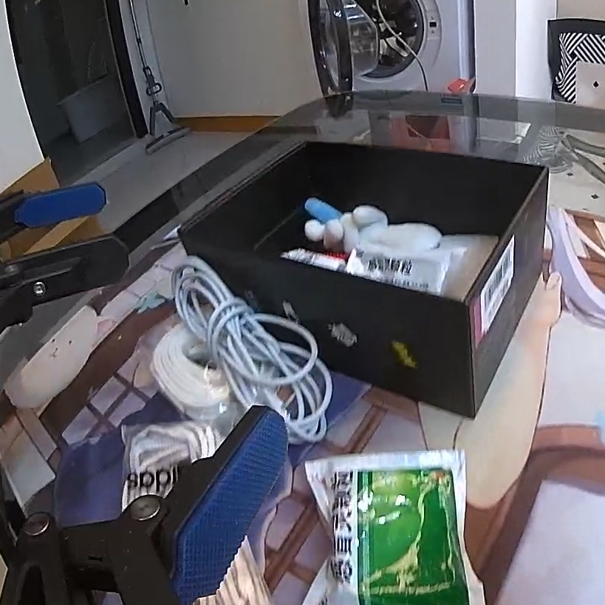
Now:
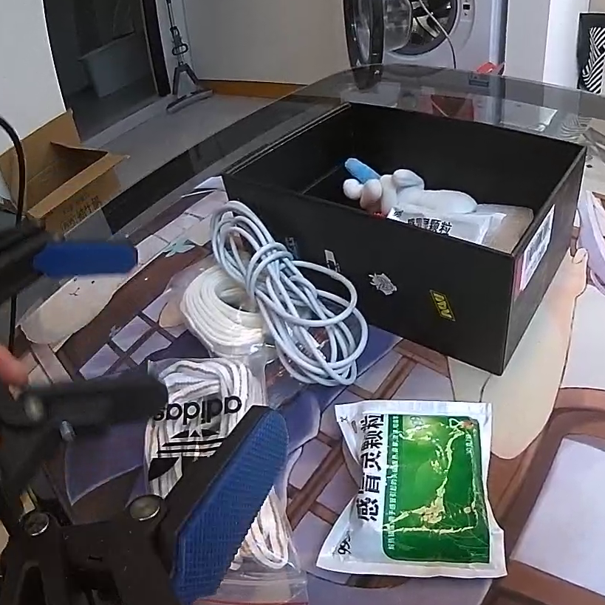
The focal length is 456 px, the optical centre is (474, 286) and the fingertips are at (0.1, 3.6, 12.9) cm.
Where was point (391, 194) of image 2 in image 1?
[352, 234]
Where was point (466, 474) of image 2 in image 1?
[440, 528]
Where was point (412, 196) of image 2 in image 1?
[374, 233]
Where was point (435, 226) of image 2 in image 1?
[394, 267]
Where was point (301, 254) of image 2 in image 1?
[261, 307]
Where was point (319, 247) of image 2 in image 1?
[278, 298]
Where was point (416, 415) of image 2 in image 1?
[386, 470]
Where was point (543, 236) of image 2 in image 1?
[504, 271]
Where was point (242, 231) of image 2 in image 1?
[201, 288]
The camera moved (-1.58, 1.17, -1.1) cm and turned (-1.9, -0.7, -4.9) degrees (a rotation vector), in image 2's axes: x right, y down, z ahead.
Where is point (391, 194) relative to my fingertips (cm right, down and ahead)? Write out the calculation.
In image 1: (352, 234)
Lens distortion: small
With the camera's turn undone = (352, 234) rotated by (1.9, 0.7, 4.9) degrees = (363, 209)
Disparity in x = 363 - 391 = -28 px
Pixels from centre = 363 - 474 = -111 px
Depth = (focal length · move right - pixels from centre · move ahead) / disparity = (456 · (-1.58) - (-111) · (-1.1)) / (-28) = (-720.48 - 122.1) / (-28) = -842.58 / (-28) = 30.1 cm
Right of the camera ≈ -5.6 cm
Down from the camera ≈ -6.2 cm
Offset = (right, down, depth) - fingertips = (-5.6, -6.2, 30.1) - (0.1, 3.6, 12.9) = (-5.7, -9.8, 17.2) cm
If I closed now, would that point be between the fingertips? no
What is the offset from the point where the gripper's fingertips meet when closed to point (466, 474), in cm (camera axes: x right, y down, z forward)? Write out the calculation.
In image 1: (440, 528)
Lens distortion: too large to triangulate
Depth ≈ 17.1 cm
Right of the camera ≈ -0.3 cm
Down from the camera ≈ 7.5 cm
Offset = (right, down, depth) - fingertips = (-0.3, 7.5, 17.1) - (0.1, 3.6, 12.9) = (-0.4, 3.9, 4.2) cm
If I closed now, would that point be between the fingertips? no
